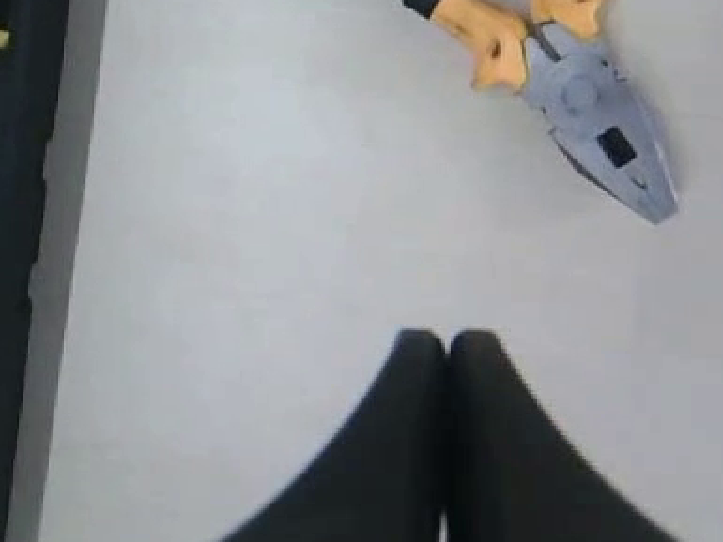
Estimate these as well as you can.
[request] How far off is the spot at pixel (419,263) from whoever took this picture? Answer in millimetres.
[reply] 277 millimetres.
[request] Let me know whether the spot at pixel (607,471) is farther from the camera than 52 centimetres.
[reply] No
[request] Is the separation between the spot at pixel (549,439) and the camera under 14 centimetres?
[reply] Yes
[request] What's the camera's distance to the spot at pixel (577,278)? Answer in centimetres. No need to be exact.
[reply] It's 27 centimetres away.
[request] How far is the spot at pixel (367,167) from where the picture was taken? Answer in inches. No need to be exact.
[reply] Depth: 11 inches.
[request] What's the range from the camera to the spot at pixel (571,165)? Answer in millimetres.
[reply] Somewhere near 251 millimetres.
